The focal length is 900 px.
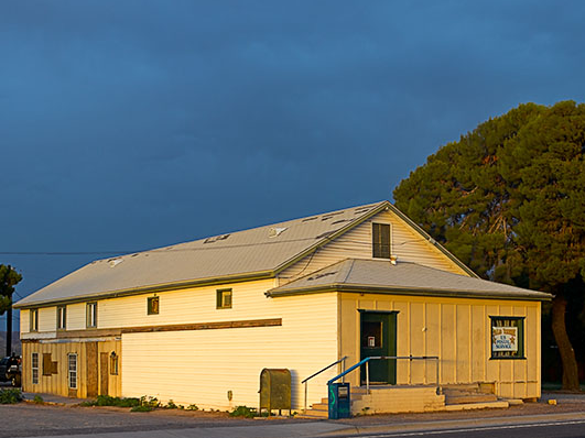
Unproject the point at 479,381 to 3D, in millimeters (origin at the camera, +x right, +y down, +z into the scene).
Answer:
(6007, 5213, 28588)

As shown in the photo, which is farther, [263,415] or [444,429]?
[263,415]

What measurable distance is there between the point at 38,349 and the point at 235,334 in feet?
64.6

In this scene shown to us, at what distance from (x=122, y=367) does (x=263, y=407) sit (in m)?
12.7

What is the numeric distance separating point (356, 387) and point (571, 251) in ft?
58.5

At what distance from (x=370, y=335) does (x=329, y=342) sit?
6.23 ft

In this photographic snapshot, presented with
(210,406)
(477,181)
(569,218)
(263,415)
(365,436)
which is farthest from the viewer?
(477,181)

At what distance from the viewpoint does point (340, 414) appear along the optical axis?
77.5ft

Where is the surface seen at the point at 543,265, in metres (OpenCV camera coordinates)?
(11.22, 2.09, 39.77)

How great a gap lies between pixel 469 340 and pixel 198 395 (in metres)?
9.89

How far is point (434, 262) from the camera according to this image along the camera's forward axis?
33.1 m

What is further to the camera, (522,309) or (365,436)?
(522,309)

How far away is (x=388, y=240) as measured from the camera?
105 ft

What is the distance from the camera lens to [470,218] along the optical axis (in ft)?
151

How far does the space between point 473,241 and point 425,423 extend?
2276 cm

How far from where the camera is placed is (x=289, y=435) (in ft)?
63.4

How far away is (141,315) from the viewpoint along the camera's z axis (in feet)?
119

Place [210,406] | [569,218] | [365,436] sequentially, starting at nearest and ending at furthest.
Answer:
[365,436]
[210,406]
[569,218]

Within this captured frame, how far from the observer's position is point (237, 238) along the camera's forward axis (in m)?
38.6

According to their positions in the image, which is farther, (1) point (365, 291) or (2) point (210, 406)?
(2) point (210, 406)

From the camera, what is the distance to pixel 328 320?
1029 inches

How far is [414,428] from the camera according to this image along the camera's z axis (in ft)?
69.8

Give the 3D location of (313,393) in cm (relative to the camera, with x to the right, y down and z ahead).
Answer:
(62, 516, 2644)
